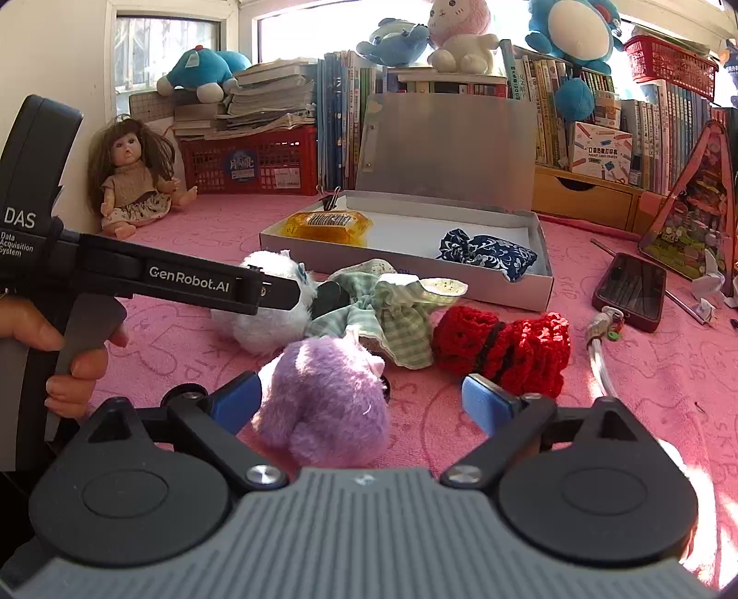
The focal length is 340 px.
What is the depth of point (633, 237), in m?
0.458
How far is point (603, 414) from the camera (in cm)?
7.0
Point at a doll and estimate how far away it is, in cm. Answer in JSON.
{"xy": [130, 179], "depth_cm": 52.7}
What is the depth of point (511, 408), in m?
0.090
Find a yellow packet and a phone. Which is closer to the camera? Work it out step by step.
Yellow packet: at (329, 226), depth ≈ 34.2 cm
Phone: at (630, 289), depth ≈ 29.0 cm
Compare the depths: 29.0 < 34.2
Answer: phone
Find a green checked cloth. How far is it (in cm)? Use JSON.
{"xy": [392, 319], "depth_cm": 21.9}
